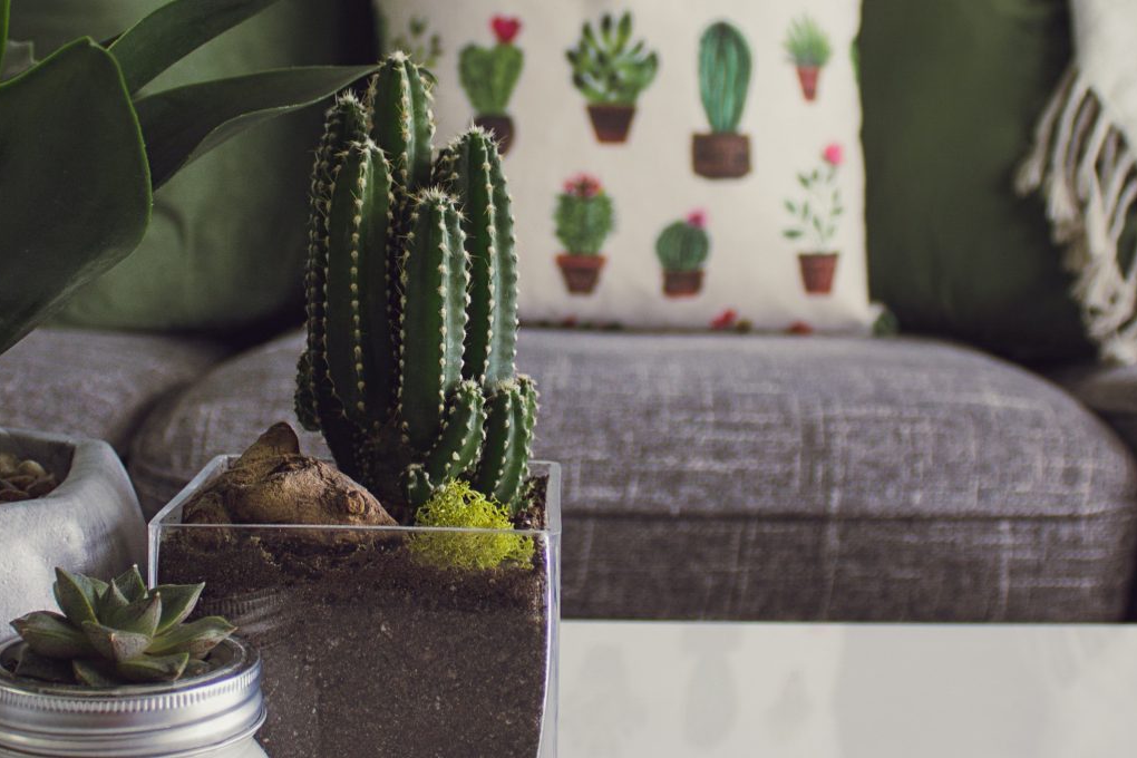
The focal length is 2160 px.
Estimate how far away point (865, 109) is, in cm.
181.0
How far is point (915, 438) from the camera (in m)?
1.401
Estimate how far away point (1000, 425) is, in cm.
141.8
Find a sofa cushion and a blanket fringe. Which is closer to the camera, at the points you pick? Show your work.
Sofa cushion: at (774, 478), depth ≈ 137.7 cm
Blanket fringe: at (1100, 221), depth ≈ 165.6 cm
Depths: 137.7 < 165.6
Closer to the camera: sofa cushion
